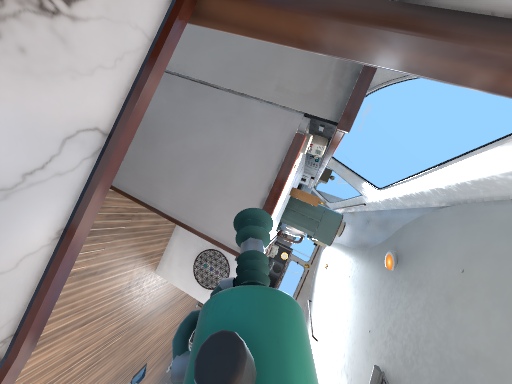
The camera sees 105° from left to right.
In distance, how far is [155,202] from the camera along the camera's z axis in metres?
0.923

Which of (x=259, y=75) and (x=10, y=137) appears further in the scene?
(x=259, y=75)

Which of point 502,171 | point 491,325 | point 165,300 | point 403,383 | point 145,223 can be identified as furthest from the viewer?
point 165,300

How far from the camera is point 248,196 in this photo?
2.731 feet

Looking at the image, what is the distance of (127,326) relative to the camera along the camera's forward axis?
1.988 metres

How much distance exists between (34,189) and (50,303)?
0.367ft

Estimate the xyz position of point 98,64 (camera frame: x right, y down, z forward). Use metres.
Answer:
(-0.117, -0.095, 0.147)

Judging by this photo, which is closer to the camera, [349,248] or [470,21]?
[470,21]

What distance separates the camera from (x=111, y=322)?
68.33 inches

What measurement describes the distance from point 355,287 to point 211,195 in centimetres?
172.6

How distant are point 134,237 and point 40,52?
1741 mm

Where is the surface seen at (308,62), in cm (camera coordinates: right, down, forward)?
(22.2, -54.8, 83.4)

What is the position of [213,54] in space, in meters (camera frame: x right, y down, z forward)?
(-0.202, -0.654, 0.938)

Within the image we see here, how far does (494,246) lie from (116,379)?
3434mm

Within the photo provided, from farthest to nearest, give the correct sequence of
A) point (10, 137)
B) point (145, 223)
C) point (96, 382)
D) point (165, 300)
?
point (165, 300), point (96, 382), point (145, 223), point (10, 137)

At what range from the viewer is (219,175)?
2.858 feet

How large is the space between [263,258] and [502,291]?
1.055 metres

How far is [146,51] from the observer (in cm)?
17.5

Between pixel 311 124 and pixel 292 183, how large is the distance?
456 mm

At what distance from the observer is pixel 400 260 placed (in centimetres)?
130.6

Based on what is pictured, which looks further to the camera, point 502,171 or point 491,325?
point 502,171

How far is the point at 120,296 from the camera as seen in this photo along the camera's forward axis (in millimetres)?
1707

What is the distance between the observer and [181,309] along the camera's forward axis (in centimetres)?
321.1
